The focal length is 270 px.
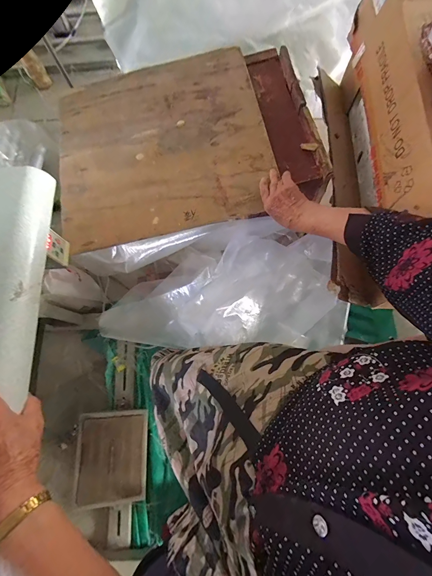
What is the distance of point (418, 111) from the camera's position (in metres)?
0.444

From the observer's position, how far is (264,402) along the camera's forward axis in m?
0.393

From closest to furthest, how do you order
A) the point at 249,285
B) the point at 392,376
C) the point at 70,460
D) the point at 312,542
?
the point at 312,542
the point at 392,376
the point at 249,285
the point at 70,460

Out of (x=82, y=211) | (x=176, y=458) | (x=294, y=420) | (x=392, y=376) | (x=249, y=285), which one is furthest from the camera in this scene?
(x=249, y=285)

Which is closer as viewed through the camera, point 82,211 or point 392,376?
point 392,376

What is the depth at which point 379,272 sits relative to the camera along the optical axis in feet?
1.212

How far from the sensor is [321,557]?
197 mm

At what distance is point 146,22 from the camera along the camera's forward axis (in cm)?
90.2

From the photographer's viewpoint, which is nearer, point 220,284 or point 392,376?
point 392,376

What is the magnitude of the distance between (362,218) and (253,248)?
37.8cm

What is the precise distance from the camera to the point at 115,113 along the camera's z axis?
0.690 metres

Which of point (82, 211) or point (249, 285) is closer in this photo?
point (82, 211)

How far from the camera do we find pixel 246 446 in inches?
14.03

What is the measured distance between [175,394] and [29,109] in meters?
1.530

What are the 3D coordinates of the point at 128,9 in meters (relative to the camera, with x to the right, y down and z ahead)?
(-0.289, -0.923, 0.889)

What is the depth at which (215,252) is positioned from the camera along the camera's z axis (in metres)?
0.949

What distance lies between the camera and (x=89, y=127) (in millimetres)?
682

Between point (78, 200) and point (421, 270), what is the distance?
668 mm

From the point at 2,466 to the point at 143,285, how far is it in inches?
30.13

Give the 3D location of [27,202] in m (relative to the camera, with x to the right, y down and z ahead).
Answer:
(-0.268, -0.122, 0.381)

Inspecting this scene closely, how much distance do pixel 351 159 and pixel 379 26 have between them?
10.02 inches

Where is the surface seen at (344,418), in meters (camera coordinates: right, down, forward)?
(0.113, 0.114, 0.236)

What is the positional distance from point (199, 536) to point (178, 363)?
0.967 feet
